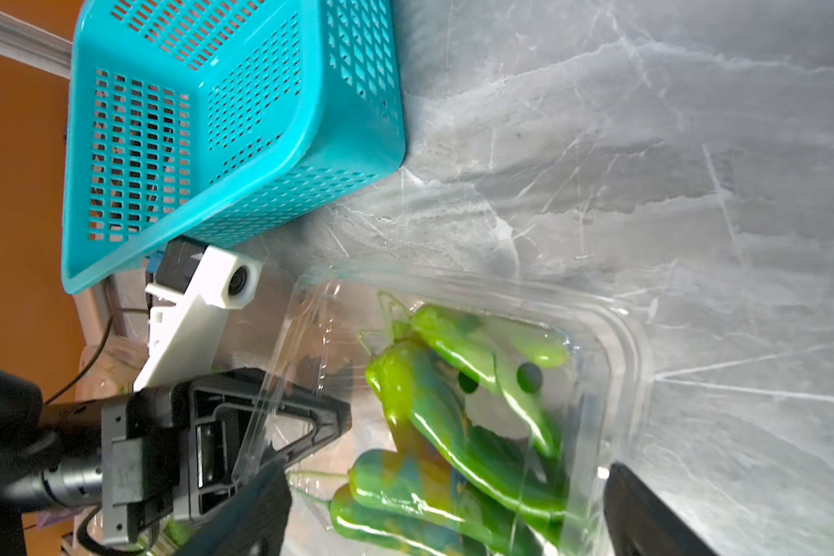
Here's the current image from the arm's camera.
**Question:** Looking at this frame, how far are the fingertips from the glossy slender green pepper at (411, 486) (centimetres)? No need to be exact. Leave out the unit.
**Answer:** 8

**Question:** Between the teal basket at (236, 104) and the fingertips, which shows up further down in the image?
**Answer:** the fingertips

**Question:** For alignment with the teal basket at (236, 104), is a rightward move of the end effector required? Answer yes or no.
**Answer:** no

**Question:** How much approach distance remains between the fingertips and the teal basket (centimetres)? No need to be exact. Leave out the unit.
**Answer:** 36

